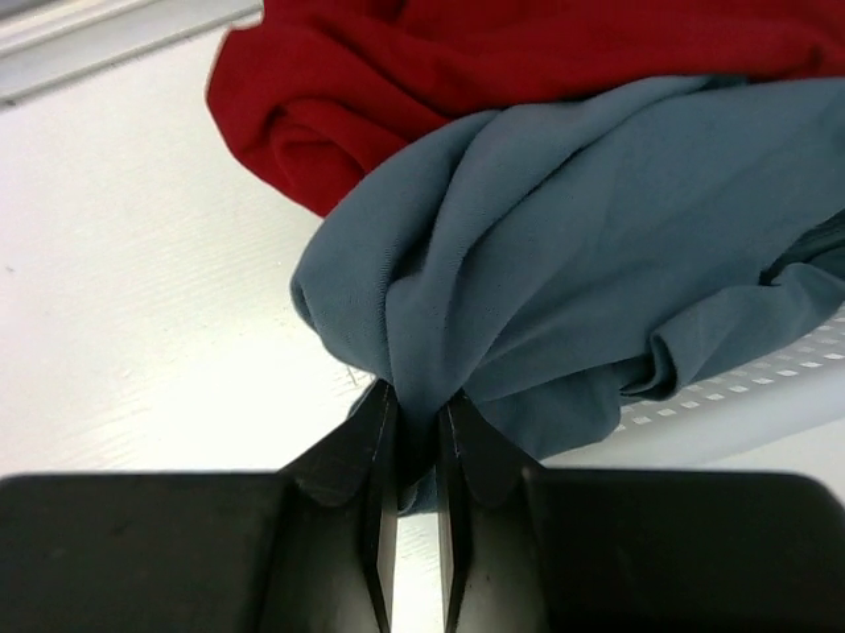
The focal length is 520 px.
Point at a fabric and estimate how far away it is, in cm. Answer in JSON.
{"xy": [559, 260], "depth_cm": 16.7}
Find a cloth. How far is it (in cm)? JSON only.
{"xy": [321, 91], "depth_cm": 18.0}
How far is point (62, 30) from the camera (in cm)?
31.0
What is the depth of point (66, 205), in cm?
29.6
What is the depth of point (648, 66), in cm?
20.5
